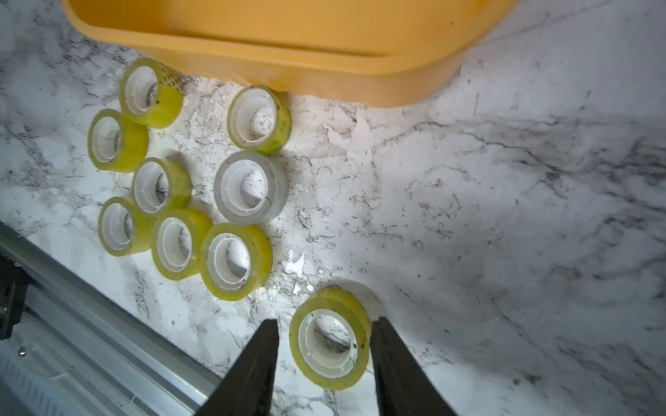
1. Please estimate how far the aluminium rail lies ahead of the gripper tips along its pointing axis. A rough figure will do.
Estimated 84 mm.
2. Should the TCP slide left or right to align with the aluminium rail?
left
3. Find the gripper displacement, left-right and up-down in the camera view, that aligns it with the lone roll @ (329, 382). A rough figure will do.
It needs 1 mm to the right and 56 mm down.
